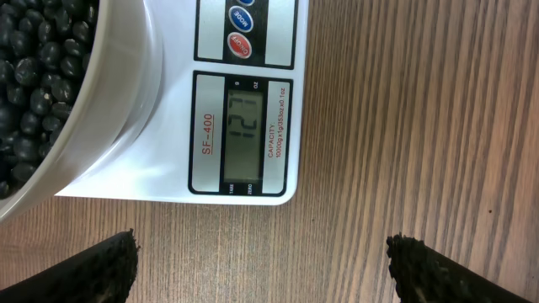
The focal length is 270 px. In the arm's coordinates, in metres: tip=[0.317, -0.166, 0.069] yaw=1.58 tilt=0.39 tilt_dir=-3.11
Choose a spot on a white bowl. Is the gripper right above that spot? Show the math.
White bowl: at (126, 58)
Spot straight below the gripper: (270, 202)
Offset right in the picture ≈ -0.044 m
Offset up in the picture ≈ 0.063 m
Picture right, in the arm's axes = (cos(yaw), sin(yaw)) = (cos(1.58), sin(1.58)) = (-0.009, 1.000)
Picture up, in the arm's axes = (-sin(yaw), cos(yaw)) = (-1.000, -0.009)
Move = offset right × picture right + offset up × picture up = -0.044 × (-0.009, 1.000) + 0.063 × (-1.000, -0.009) = (-0.063, -0.045) m
New position = tip + move = (0.317, -0.166) + (-0.063, -0.045) = (0.254, -0.211) m
Length of the move = √((-0.063)² + (-0.045)²) = 0.077 m
Lined up (within 0.02 m)? 0.077 ≥ 0.02, so no
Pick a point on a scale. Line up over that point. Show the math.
Scale: at (212, 154)
Spot straight below the gripper: (270, 202)
Offset right in the picture ≈ -0.032 m
Offset up in the picture ≈ 0.028 m
Picture right, in the arm's axes = (cos(yaw), sin(yaw)) = (cos(1.58), sin(1.58)) = (-0.009, 1.000)
Picture up, in the arm's axes = (-sin(yaw), cos(yaw)) = (-1.000, -0.009)
Move = offset right × picture right + offset up × picture up = -0.032 × (-0.009, 1.000) + 0.028 × (-1.000, -0.009) = (-0.028, -0.032) m
New position = tip + move = (0.317, -0.166) + (-0.028, -0.032) = (0.289, -0.198) m
Length of the move = √((-0.028)² + (-0.032)²) = 0.043 m
Lined up before moving (within 0.02 m)? 0.043 ≥ 0.02, so no
